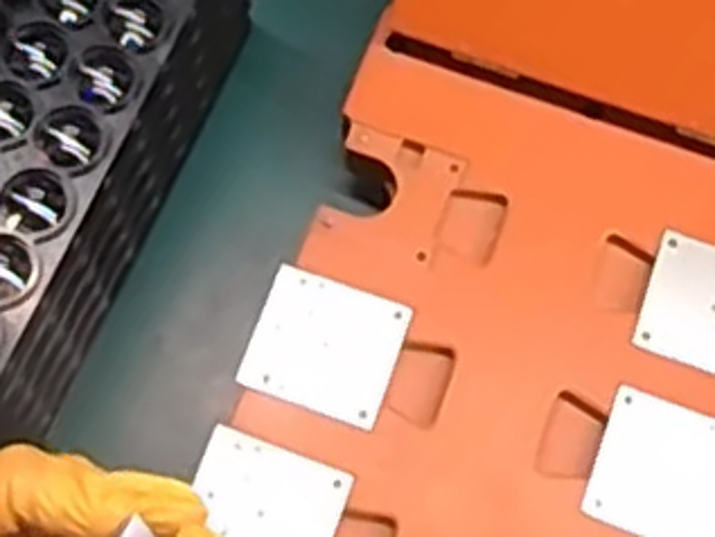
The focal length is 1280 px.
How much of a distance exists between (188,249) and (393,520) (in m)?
0.133

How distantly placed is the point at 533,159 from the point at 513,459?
108 millimetres

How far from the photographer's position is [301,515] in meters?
0.414

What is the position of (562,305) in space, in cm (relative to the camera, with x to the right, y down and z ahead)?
(7.0, 1.3, 44.3)

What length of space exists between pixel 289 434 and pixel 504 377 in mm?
74

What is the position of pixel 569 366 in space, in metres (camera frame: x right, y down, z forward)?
(0.071, 0.033, 0.435)

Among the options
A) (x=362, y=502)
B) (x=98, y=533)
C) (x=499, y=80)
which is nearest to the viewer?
(x=98, y=533)

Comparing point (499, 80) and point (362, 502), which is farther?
point (499, 80)

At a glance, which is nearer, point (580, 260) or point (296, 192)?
point (580, 260)

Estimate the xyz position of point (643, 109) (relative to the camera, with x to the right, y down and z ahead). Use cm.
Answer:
(10.1, -5.6, 45.6)

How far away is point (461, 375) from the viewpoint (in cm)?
43.2

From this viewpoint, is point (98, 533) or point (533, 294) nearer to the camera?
point (98, 533)

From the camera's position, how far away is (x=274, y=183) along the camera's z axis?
0.494 m

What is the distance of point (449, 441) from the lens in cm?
42.5

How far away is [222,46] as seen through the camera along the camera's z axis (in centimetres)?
47.5

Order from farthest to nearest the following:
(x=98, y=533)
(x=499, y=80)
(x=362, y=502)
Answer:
(x=499, y=80) → (x=362, y=502) → (x=98, y=533)

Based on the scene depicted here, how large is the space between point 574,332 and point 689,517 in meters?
0.069

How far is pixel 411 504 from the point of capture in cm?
41.6

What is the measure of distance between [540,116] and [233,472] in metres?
0.168

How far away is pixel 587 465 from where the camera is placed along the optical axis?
16.66 inches

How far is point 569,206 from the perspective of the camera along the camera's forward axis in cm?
45.4

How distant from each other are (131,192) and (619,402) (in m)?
0.180

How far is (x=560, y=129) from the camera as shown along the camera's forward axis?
0.464 metres
